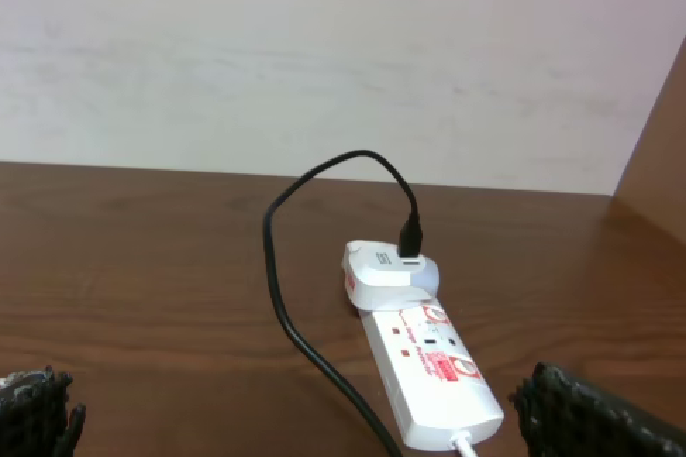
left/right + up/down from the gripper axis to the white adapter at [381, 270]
right 7.1 centimeters / down 8.9 centimeters

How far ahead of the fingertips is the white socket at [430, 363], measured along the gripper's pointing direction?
17.2 centimeters

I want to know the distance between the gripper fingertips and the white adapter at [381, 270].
26.0 centimeters

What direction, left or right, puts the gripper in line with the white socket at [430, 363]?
right

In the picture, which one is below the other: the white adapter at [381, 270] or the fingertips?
the fingertips

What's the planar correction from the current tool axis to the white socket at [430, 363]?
right 9.6 centimeters / down 12.6 centimeters

